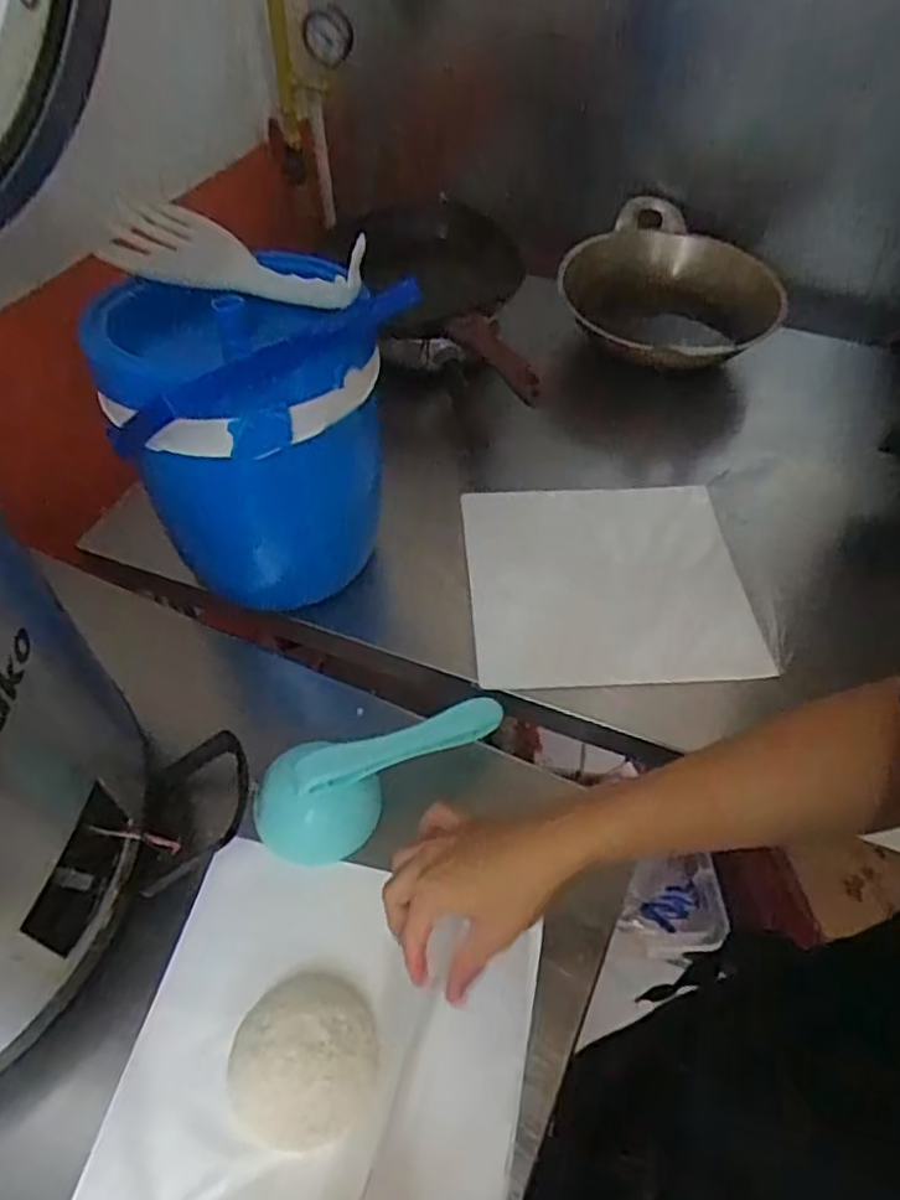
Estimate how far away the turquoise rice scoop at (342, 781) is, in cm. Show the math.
Edge pixels: (291, 863), (481, 697)
Real span ≈ 19.6 cm
Apparent span = √((481 - 291)² + (863 - 697)²) = 252 px
Focal length ≈ 750 px
Distance from the camera = focal length · real span / apparent span = 750 · 19.6 / 252 = 58.3 cm
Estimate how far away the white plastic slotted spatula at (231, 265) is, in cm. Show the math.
Edge pixels: (106, 233), (361, 275)
Real span ≈ 21.4 cm
Apparent span = √((361 - 106)² + (275 - 233)²) = 258 px
Distance from the camera = focal length · real span / apparent span = 750 · 21.4 / 258 = 62.2 cm
